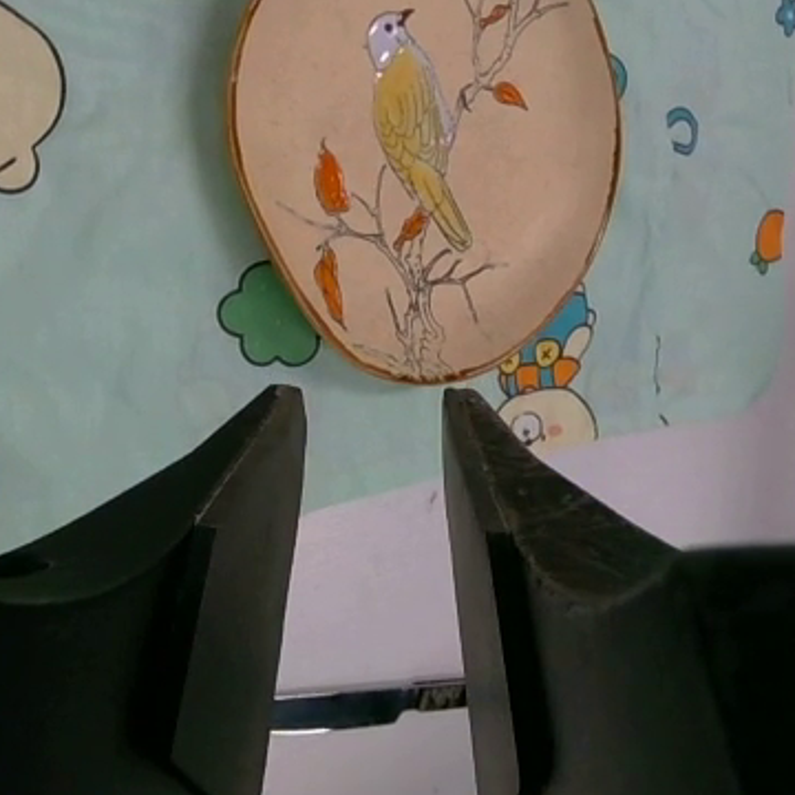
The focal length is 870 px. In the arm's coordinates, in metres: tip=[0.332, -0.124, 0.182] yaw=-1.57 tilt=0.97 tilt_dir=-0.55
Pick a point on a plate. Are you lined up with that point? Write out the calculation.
Plate: pixel (427, 113)
Spot straight below the gripper: (70, 313)
Offset right in the picture ≈ 0.143 m
Offset up in the picture ≈ 0.073 m
Picture right, in the arm's axes = (cos(yaw), sin(yaw)) = (cos(-1.57), sin(-1.57)) = (0.001, -1.000)
Picture up, in the arm's axes = (-sin(yaw), cos(yaw)) = (1.000, 0.001)
Move = offset right × picture right + offset up × picture up = 0.143 × (0.001, -1.000) + 0.073 × (1.000, 0.001) = (0.073, -0.143) m
Goal = tip + move = (0.332, -0.124) + (0.073, -0.143) = (0.405, -0.267) m
Length of the move = √(0.073² + (-0.143)²) = 0.161 m
Lined up (within 0.02 m)? 0.161 ≥ 0.02, so no
